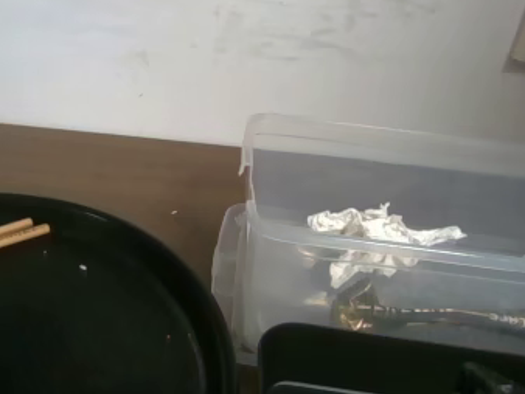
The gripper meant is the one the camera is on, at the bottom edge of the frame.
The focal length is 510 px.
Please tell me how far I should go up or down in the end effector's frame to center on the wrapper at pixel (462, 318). down by 117 millimeters
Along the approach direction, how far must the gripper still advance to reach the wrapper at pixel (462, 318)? ~173 millimeters
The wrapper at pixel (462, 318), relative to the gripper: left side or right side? right
